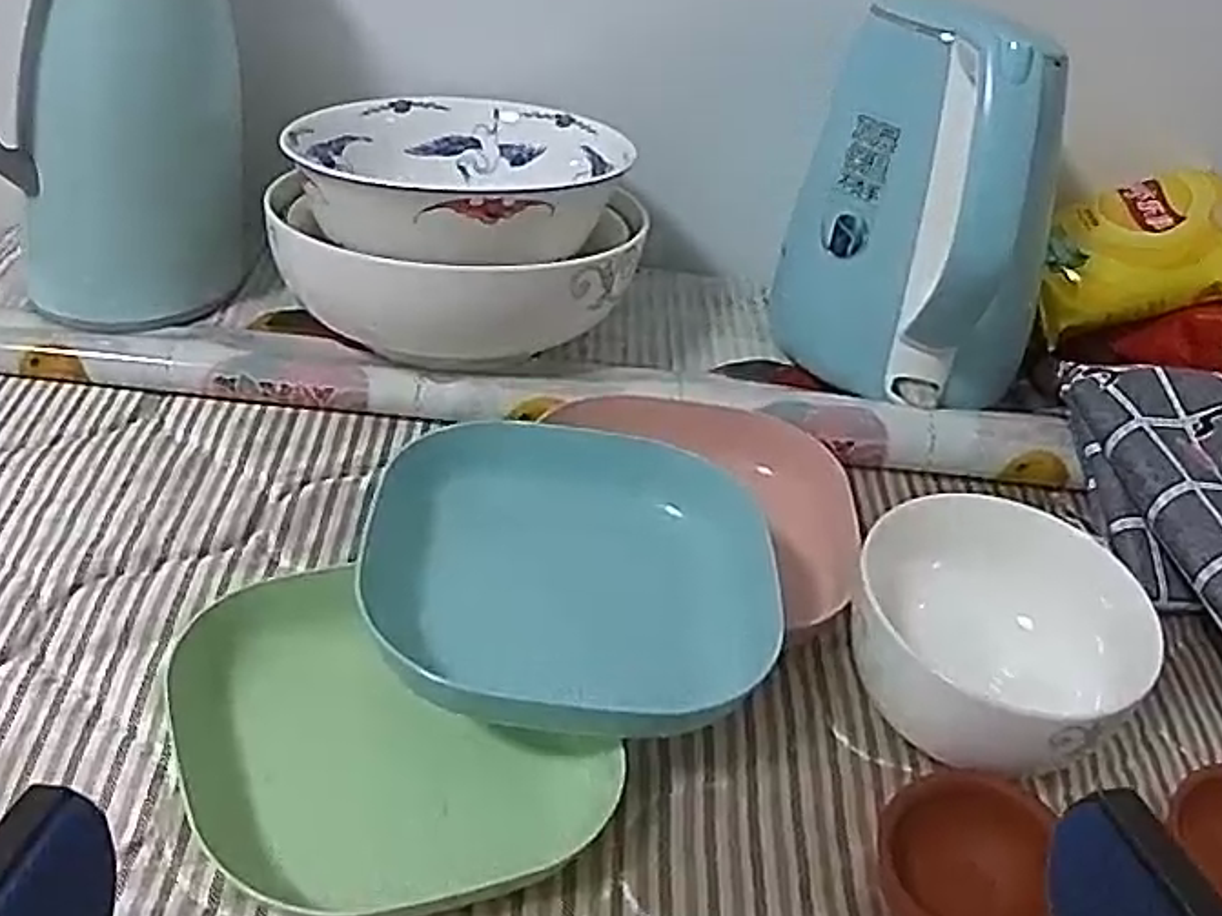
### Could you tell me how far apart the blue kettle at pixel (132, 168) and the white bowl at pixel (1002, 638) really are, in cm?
Looks like 45.7 cm.

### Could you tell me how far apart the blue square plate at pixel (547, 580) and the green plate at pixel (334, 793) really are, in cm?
Looks like 10.8 cm.

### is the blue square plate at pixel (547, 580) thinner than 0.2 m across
yes

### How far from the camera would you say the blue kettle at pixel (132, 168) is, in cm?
Maybe 51.0 cm.

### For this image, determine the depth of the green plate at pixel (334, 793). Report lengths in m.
Close to 0.354 m.

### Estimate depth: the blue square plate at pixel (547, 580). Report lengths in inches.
15.8 in from the camera.

